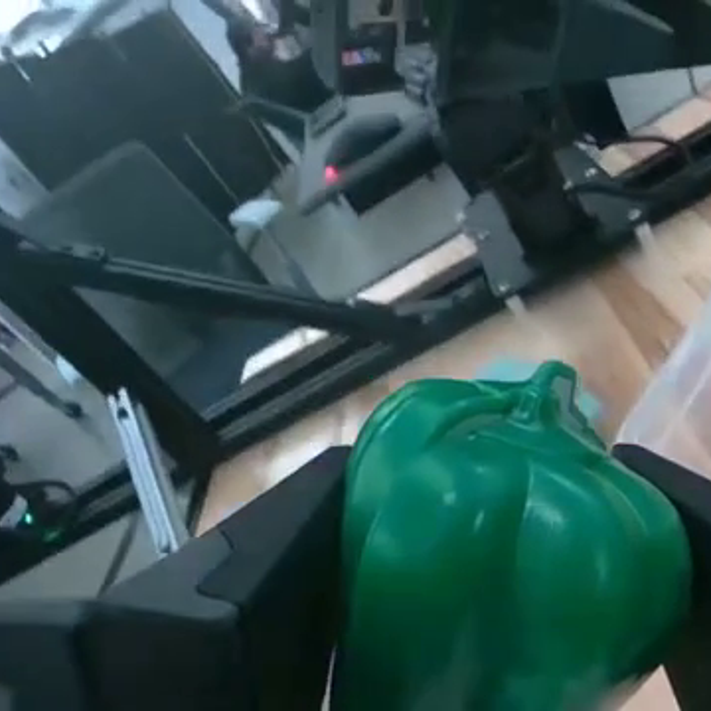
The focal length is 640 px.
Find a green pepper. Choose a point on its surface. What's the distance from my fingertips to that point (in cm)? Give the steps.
Where the fingertips would meet: pixel (486, 469), depth ≈ 10.9 cm
Green pepper: pixel (510, 518), depth ≈ 6.9 cm
Forward = object depth - fingertip depth = 6.9 - 10.9 = -4.0 cm
Right of the fingertips ≈ -0.1 cm
Down from the fingertips ≈ -0.1 cm
Total distance = √(forward² + right² + down²) = √((-4.0)² + (-0.1)² + (-0.1)²) = 4.0 cm
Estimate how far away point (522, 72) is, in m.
0.234
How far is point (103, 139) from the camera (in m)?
3.791
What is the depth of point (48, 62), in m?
3.587
